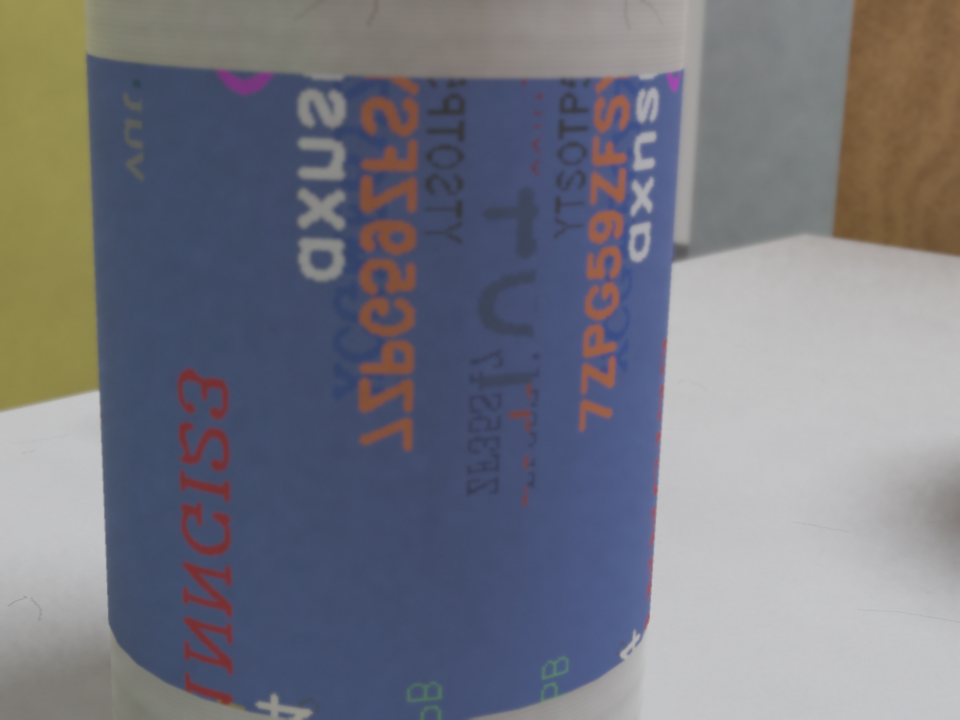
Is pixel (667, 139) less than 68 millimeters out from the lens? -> No.
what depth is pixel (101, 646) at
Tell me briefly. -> It's roughly 185 millimeters from the lens.
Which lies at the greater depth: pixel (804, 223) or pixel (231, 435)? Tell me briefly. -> Farther: pixel (804, 223)
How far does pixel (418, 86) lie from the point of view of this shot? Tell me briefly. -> Its depth is about 123 millimeters.
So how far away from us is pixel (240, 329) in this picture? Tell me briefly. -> The depth is 130 millimeters.
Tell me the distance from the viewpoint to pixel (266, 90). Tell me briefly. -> It's roughly 124 millimeters from the lens.
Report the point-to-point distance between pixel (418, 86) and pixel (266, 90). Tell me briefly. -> Estimated: 13 millimeters.
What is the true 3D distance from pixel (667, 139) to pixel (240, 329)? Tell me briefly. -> My estimate is 46 millimeters.
